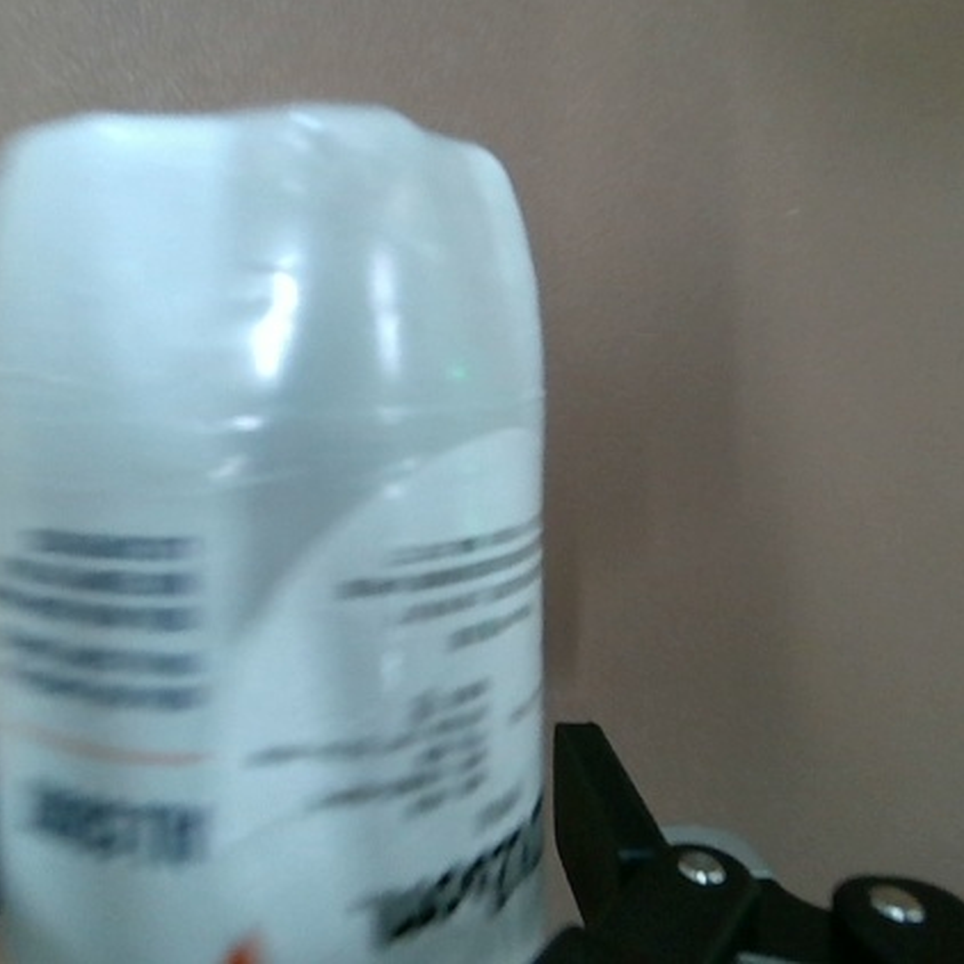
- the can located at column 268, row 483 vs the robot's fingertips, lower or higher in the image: higher
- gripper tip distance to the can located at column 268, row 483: 69 mm
